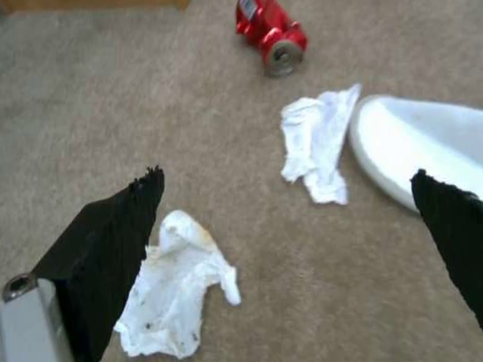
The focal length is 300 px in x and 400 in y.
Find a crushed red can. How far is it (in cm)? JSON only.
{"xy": [269, 28], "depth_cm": 40.6}
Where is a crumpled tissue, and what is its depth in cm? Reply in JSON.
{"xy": [173, 287], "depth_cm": 27.1}
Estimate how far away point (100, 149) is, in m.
0.386
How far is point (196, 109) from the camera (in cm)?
40.3
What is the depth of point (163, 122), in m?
0.398
